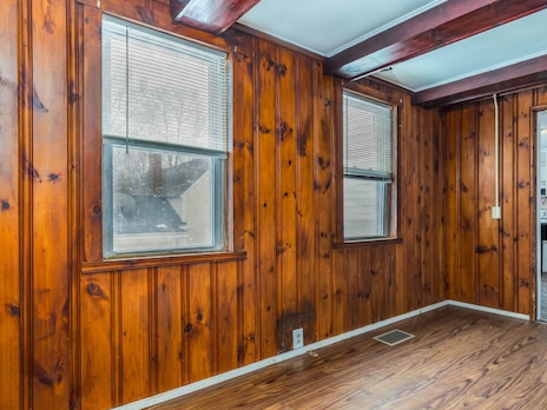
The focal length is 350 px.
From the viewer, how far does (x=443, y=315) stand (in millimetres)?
3935

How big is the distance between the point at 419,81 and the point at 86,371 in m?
3.82

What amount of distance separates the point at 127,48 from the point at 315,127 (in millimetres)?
1554

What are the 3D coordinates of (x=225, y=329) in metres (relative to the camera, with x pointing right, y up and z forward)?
(-0.33, -0.88, 2.54)

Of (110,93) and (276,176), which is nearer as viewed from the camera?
(110,93)

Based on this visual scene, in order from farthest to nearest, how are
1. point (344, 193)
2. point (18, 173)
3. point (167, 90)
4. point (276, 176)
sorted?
point (344, 193) → point (276, 176) → point (167, 90) → point (18, 173)

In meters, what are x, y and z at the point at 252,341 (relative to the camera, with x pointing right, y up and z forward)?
(-0.15, -1.02, 2.68)

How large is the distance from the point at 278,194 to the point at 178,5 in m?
1.46

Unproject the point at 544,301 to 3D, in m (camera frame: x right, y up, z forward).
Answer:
(3.59, -1.27, 4.49)

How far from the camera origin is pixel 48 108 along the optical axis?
1939mm

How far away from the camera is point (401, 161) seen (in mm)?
3812

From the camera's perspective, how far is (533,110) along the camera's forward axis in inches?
141

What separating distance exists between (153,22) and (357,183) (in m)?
2.24

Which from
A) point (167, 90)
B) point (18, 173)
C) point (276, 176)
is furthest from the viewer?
point (276, 176)

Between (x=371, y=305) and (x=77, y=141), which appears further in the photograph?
(x=371, y=305)

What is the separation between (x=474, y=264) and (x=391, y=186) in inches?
59.1

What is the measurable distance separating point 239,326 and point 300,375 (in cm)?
57

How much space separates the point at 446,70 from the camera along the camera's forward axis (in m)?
3.35

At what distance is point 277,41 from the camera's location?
2.76 m

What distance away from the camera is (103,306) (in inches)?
82.4

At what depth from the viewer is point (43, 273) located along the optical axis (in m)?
1.94

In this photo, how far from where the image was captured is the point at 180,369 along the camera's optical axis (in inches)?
92.9

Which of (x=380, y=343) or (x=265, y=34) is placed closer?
(x=265, y=34)
